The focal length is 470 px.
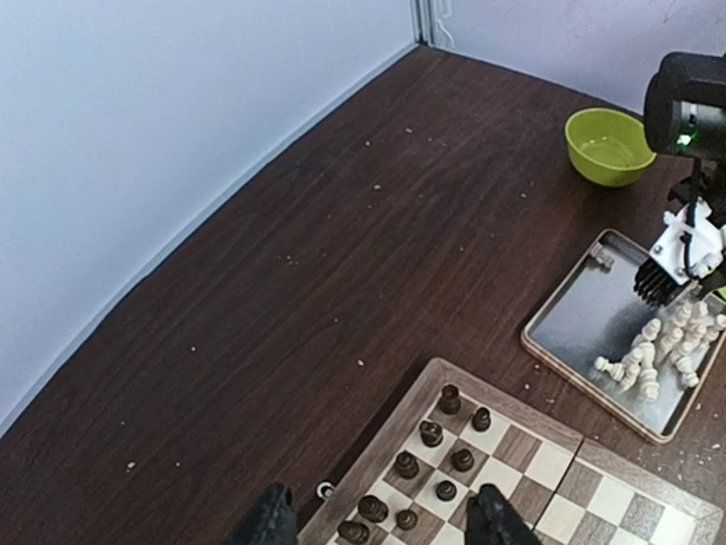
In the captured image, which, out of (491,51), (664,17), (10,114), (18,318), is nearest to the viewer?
(10,114)

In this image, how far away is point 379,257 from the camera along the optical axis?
0.490m

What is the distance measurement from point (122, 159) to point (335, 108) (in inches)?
12.92

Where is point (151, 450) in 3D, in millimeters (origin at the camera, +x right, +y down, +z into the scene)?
(-207, 173, 401)

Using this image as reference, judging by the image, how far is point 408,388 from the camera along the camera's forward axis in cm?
40.2

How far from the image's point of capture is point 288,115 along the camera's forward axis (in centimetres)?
64.0

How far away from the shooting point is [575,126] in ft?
1.646

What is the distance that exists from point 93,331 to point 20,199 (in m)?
0.182

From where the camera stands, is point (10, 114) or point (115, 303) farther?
point (115, 303)

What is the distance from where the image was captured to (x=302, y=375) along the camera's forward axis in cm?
42.6

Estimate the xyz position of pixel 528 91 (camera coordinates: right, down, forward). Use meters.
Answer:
(0.244, -0.266, 0.622)

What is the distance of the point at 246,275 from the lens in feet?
1.660

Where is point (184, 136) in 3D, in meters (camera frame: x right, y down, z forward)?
(-0.219, -0.166, 0.526)

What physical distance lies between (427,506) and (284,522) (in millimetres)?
272

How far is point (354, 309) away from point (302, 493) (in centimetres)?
18.3

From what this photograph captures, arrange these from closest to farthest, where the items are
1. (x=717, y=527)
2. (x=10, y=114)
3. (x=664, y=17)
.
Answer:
(x=717, y=527) < (x=10, y=114) < (x=664, y=17)

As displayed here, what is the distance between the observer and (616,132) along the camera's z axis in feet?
1.657

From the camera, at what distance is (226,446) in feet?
1.296

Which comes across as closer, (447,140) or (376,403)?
(376,403)

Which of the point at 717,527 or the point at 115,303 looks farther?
the point at 115,303

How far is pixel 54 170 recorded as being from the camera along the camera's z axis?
41.4 cm

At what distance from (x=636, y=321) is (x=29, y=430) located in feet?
2.197

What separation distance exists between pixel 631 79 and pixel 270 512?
74.8 centimetres
